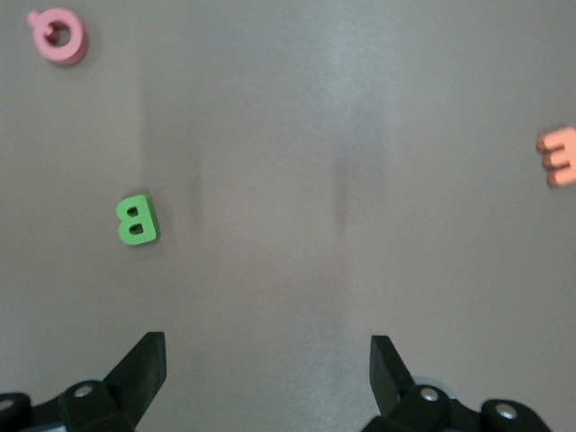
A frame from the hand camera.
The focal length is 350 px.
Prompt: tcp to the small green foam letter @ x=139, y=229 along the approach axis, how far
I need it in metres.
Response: Around 0.08 metres forward.

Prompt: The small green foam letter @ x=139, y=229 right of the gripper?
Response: Nope.

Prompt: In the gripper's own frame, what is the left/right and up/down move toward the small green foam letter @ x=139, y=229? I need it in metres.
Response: The gripper should go 0.09 metres left and 0.05 metres up.

